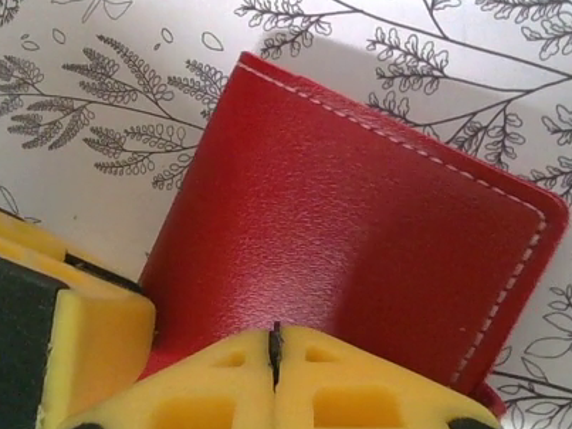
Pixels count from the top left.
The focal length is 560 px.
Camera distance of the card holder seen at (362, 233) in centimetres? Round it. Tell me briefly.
The card holder seen at (362, 233) appears at a camera distance of 10cm.

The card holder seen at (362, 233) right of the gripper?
yes

